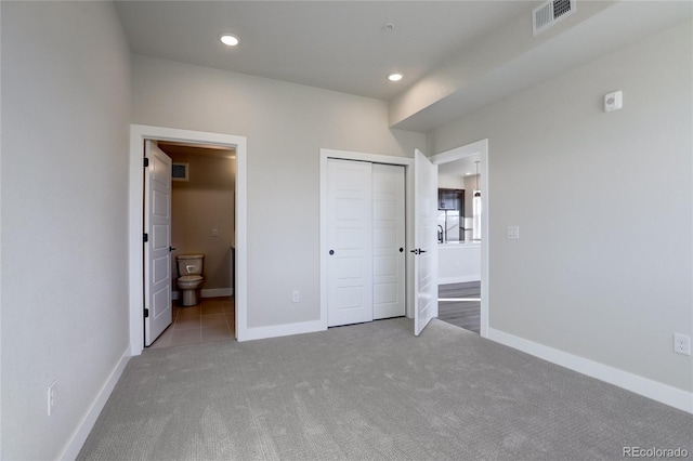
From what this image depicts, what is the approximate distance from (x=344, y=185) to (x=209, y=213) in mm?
2957

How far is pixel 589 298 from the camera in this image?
2592 mm

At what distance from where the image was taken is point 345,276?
3912 mm

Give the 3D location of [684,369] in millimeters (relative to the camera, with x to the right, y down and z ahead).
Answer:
(2136, 878, 2070)

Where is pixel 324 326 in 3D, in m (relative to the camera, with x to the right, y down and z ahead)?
(-0.25, 1.08, 3.71)

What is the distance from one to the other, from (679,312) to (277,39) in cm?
352

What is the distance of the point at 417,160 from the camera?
139 inches

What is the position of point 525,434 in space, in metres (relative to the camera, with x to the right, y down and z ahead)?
(0.98, 1.12, 1.80)

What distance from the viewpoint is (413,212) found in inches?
167

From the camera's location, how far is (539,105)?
2.94 m

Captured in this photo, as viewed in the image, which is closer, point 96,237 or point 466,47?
point 96,237

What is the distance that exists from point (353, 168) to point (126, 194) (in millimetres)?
2314

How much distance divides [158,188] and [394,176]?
8.94 feet

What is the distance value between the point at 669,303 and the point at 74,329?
3.54m

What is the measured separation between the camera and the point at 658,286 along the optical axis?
7.22 feet

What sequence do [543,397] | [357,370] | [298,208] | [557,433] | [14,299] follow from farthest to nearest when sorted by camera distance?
[298,208] > [357,370] > [543,397] > [557,433] > [14,299]

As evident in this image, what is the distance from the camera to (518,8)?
234cm

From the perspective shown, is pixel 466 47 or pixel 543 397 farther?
pixel 466 47

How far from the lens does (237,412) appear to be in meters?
2.02

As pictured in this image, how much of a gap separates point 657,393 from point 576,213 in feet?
4.36

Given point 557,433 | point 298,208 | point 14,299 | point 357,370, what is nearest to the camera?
point 14,299

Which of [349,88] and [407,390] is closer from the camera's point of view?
[407,390]

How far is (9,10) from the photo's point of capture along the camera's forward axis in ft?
3.67
